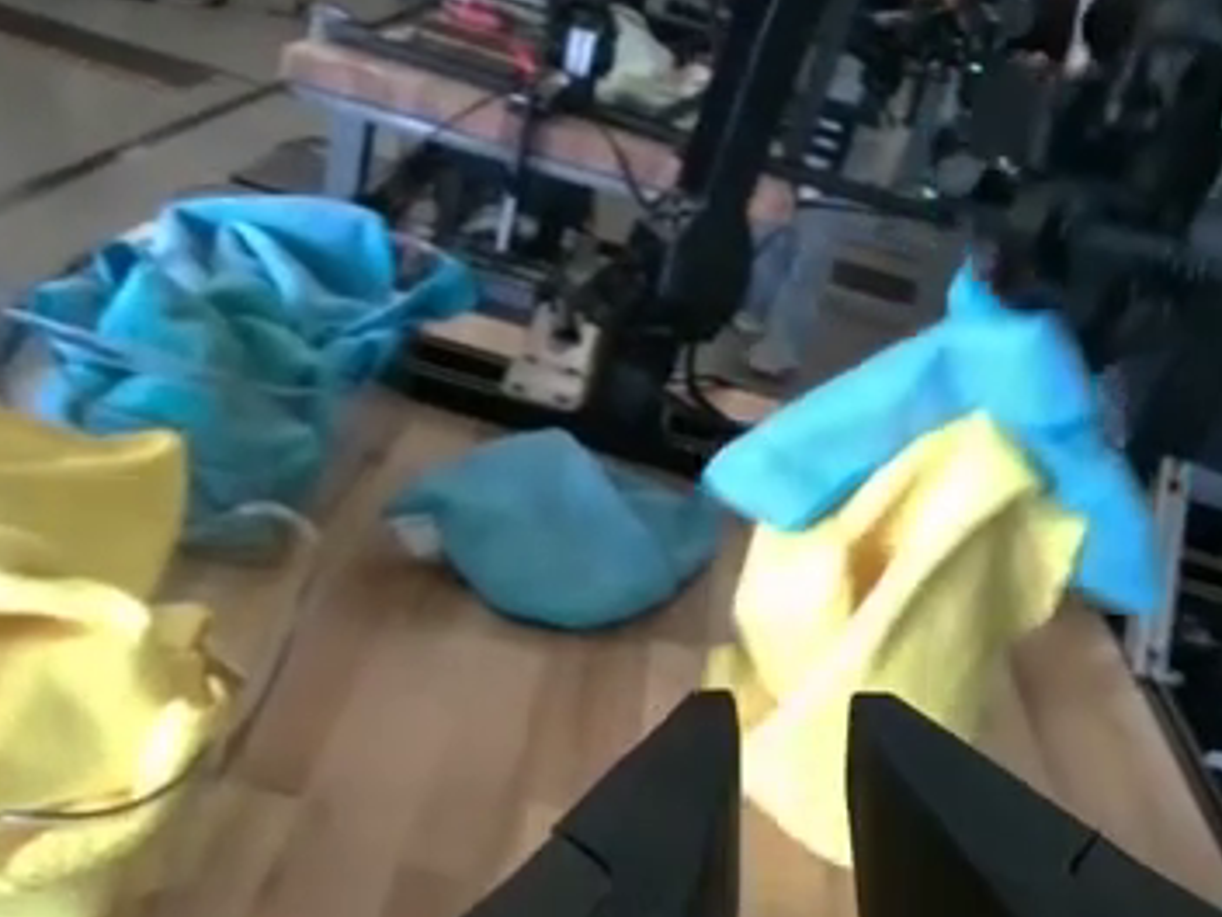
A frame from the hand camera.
Determine the physical width of the towel at (574,543). [m]
0.151
How far into the scene is the towel at (574,543), counting from the camera? [m]
0.607
